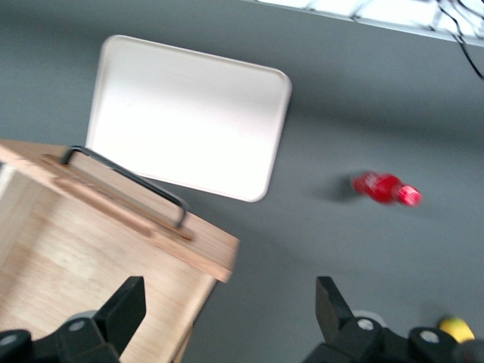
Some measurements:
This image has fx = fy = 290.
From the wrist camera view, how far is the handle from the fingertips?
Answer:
Looks like 249 mm.
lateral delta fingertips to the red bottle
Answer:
233 mm right.
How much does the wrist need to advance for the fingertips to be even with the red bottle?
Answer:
About 323 mm.
